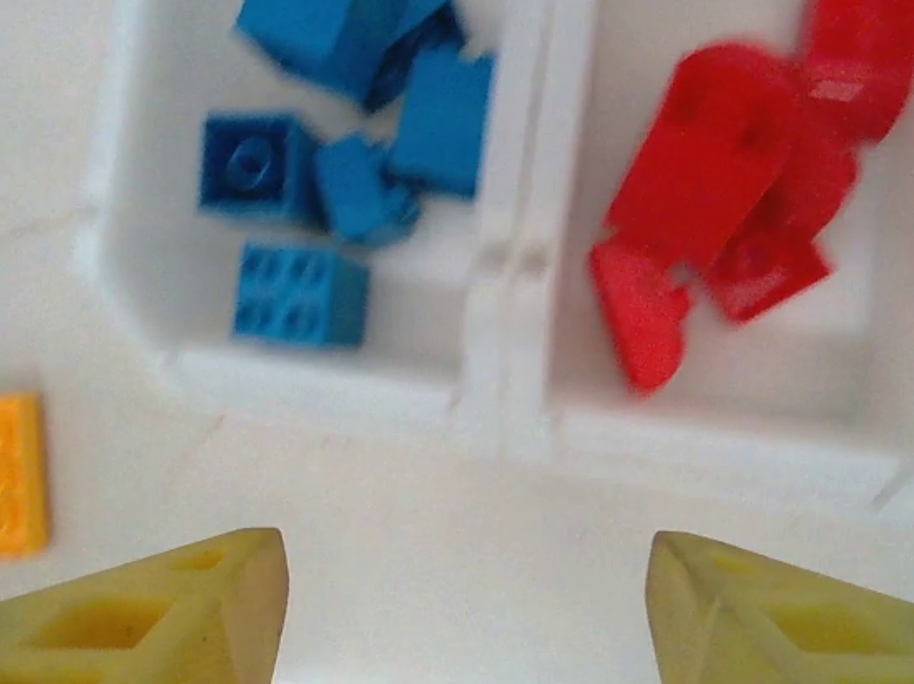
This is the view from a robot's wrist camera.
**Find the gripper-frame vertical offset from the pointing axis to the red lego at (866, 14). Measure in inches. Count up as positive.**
2.7

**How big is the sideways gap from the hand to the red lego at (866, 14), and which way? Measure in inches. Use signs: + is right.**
4.7

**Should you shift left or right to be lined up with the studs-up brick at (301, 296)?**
left

